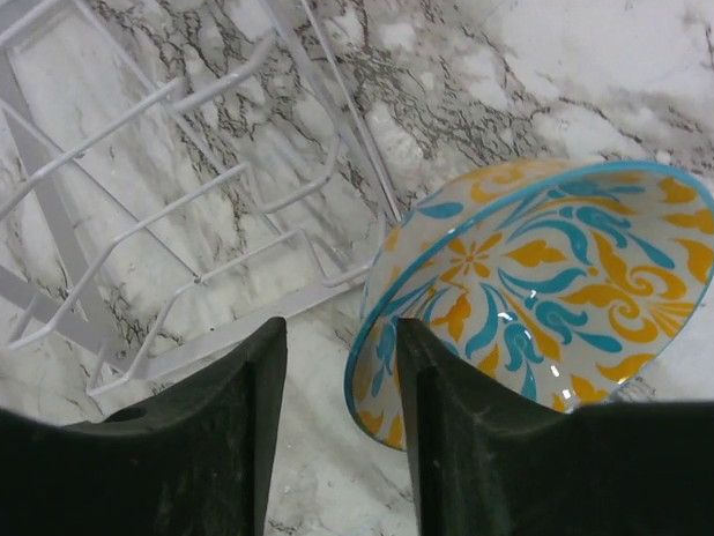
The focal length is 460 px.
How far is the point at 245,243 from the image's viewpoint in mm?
220

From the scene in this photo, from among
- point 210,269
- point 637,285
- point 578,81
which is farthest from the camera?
point 210,269

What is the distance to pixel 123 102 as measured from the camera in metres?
0.23

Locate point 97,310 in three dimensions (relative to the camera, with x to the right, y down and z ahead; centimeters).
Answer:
(-13.9, 2.3, 24.3)

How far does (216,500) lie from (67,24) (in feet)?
0.84

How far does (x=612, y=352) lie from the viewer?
0.533 feet

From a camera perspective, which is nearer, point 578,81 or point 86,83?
point 578,81

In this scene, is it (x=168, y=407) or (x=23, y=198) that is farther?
(x=23, y=198)

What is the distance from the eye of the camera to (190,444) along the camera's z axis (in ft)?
0.20

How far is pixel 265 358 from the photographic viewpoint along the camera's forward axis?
109 mm

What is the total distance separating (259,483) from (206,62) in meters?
0.19

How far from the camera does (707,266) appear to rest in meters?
0.14

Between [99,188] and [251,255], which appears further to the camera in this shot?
[99,188]

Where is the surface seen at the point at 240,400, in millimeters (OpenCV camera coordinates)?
(-22, 26, 88)

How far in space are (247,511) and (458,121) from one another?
0.16m

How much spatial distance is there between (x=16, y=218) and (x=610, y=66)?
301 mm

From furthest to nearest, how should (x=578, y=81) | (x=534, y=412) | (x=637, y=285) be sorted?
(x=578, y=81) > (x=637, y=285) > (x=534, y=412)

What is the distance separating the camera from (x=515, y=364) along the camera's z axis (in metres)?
0.17

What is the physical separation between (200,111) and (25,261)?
134 millimetres

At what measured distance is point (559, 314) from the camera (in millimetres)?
170

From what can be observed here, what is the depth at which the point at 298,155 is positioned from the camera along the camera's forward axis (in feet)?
0.69

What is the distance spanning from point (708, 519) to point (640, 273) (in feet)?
0.46

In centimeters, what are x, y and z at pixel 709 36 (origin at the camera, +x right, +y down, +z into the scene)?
(13.3, -8.7, 16.8)
